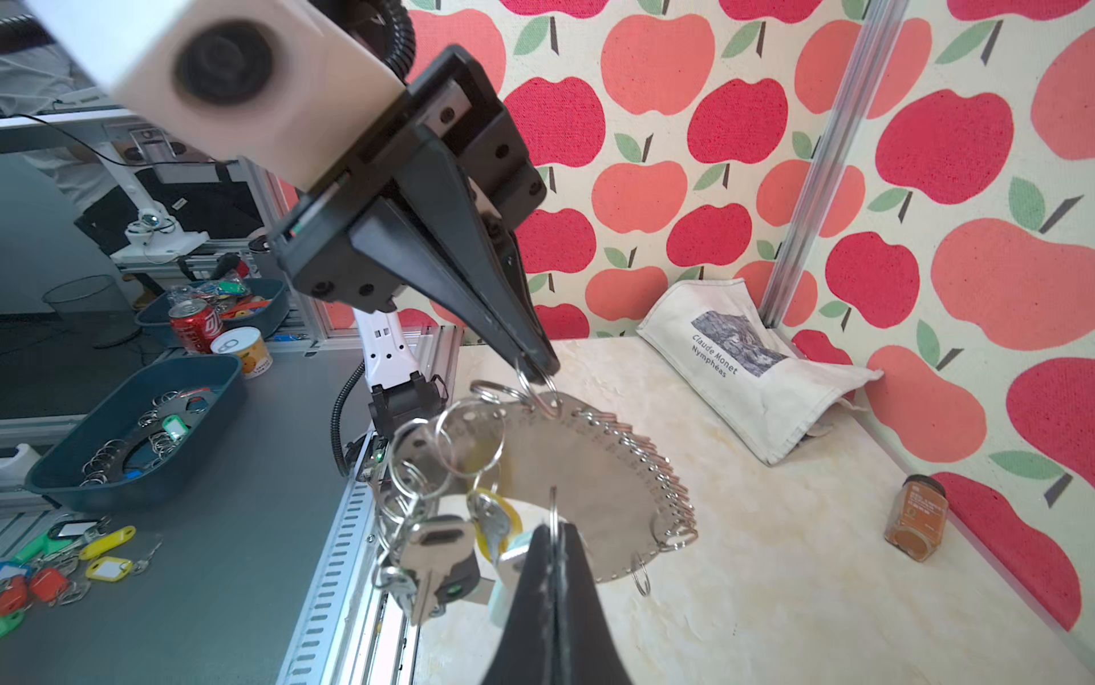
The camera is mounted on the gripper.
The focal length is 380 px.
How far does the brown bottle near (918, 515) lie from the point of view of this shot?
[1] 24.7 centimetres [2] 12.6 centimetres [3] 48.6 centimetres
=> [3] 48.6 centimetres
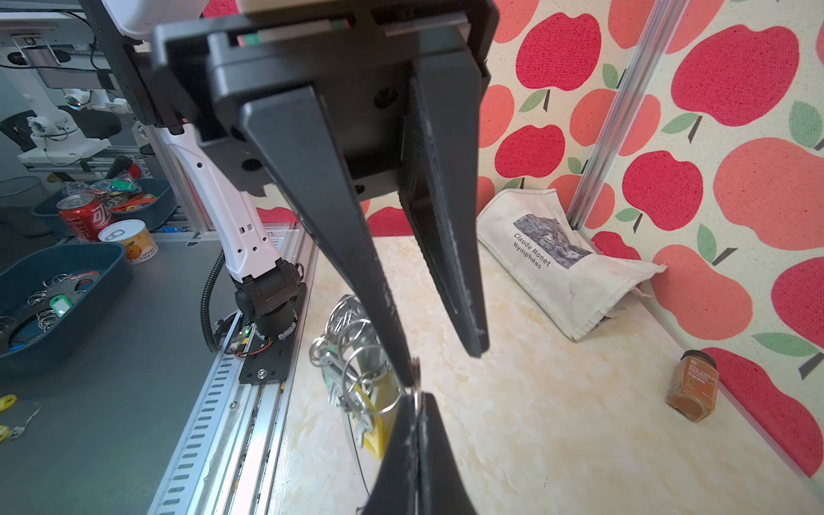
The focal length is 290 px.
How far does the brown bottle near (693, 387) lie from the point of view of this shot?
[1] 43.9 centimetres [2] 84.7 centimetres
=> [1] 43.9 centimetres
